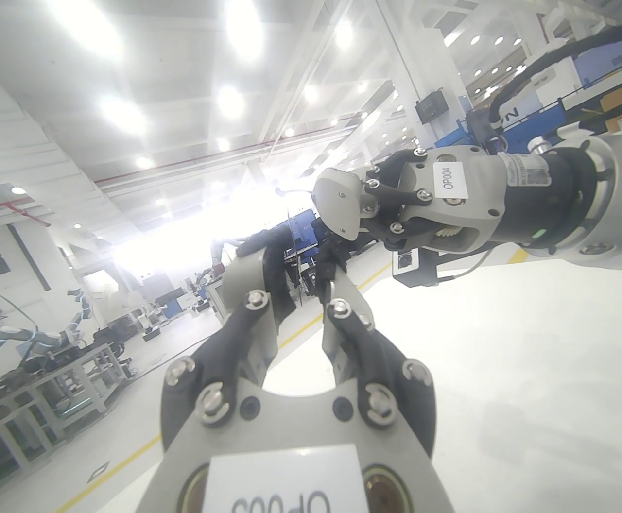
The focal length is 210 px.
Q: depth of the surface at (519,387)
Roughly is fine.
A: From where the picture was taken, the surface at (519,387) is about 0.3m away.
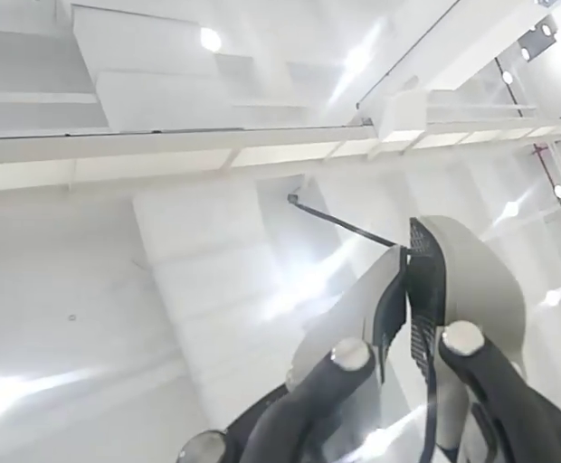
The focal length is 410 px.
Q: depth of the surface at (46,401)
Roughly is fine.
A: From where the picture was taken, the surface at (46,401) is about 5.6m away.
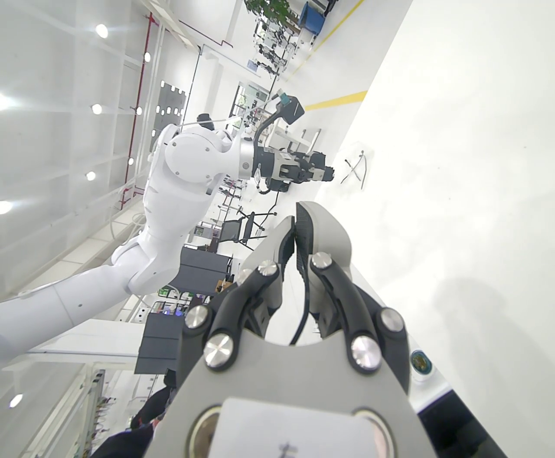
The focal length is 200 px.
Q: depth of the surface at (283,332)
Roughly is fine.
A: From where the picture was taken, the surface at (283,332) is about 1.9m away.
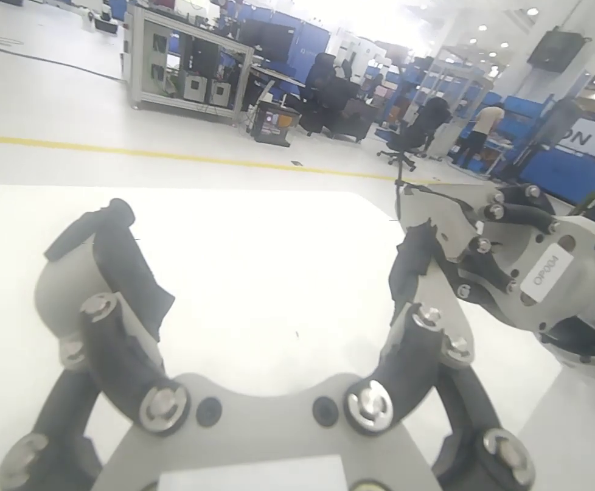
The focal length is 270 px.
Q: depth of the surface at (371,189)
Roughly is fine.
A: From where the picture was taken, the surface at (371,189) is about 3.1m away.
